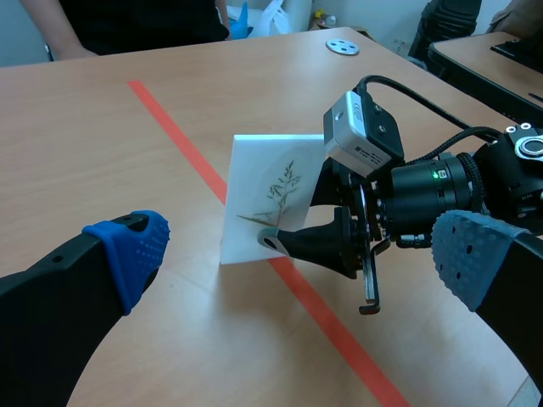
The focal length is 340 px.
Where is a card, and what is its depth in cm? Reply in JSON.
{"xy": [274, 167], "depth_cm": 25.0}
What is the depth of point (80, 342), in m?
0.08
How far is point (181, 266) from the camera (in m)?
0.32
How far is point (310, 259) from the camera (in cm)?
25.1
